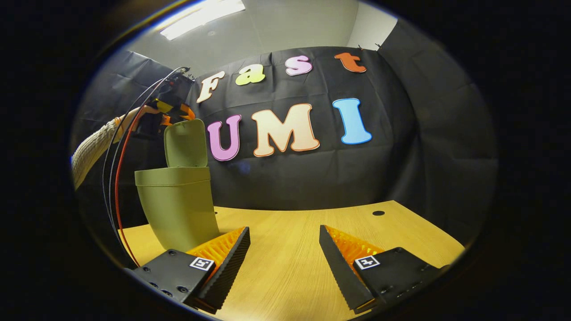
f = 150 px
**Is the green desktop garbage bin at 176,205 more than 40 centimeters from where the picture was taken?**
No.

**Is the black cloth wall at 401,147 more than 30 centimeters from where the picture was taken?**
Yes.

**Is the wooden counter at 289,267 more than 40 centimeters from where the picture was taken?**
No.

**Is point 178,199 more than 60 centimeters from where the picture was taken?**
No.

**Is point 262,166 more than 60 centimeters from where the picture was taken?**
Yes.

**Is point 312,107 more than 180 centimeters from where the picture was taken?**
No.

